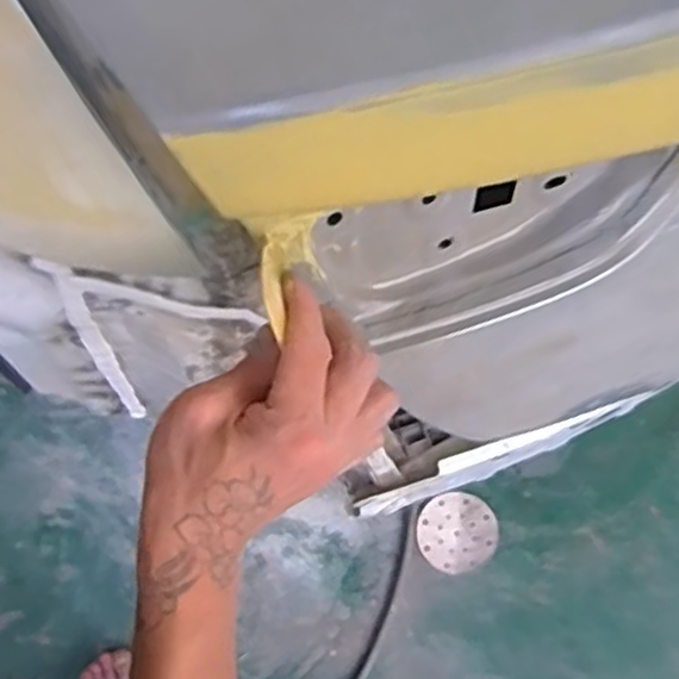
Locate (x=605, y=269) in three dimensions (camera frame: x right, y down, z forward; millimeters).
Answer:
(159, -40, 482)

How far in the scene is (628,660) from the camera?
4.285 feet

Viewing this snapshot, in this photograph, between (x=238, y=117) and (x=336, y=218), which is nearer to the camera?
(x=238, y=117)

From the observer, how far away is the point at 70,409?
138.8cm

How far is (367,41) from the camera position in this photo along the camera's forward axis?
0.336 m

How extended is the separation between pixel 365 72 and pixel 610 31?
98 millimetres

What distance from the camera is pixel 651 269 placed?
48.6 cm

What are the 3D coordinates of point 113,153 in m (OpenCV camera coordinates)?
(-0.112, -0.091, 0.432)

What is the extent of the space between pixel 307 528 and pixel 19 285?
0.831 m

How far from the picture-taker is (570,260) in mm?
484

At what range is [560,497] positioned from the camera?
138.0 cm

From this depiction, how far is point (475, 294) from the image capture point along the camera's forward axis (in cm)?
48.7

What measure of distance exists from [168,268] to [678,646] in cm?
120.1

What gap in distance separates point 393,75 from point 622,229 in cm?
20.7

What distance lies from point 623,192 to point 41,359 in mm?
531

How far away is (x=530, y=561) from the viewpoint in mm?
1344

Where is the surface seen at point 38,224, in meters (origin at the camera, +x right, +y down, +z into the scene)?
(-0.154, -0.057, 0.443)

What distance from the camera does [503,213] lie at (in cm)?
48.2

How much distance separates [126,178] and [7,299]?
0.286 m
